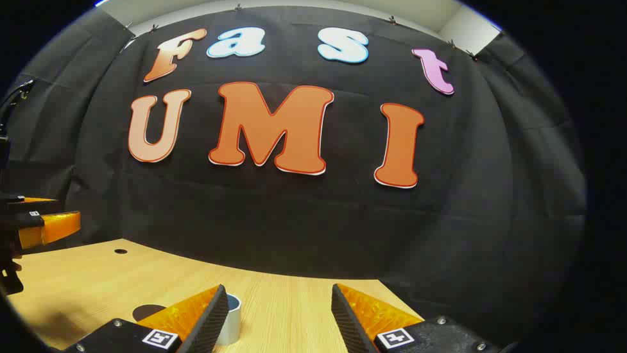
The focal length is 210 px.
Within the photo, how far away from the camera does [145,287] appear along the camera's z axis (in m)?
0.316

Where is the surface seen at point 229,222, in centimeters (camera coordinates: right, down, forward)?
(-25.2, 15.2, 58.8)

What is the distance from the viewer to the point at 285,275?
23.39 inches

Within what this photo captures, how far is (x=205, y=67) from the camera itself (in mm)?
587

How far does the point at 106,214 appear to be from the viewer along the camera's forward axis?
53.3cm

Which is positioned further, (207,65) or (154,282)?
(207,65)

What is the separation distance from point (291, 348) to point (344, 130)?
60.4 centimetres

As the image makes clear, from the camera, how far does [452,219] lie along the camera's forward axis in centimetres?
61.1

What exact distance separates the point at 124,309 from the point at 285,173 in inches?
22.13

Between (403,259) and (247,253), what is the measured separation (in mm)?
514

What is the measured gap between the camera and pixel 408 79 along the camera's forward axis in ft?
2.021

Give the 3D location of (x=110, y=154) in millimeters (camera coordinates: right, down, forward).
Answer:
(-812, -161, 572)

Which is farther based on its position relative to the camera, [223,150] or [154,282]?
[223,150]

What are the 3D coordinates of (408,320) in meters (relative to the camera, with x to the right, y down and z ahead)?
(0.057, 0.080, 0.079)

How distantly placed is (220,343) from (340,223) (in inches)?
18.62

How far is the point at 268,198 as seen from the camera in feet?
1.941

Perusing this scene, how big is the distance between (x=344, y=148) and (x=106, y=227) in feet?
3.168

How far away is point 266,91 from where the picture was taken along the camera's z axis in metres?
0.588

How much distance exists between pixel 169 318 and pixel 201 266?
603 mm

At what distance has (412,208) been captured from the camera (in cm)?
61.0
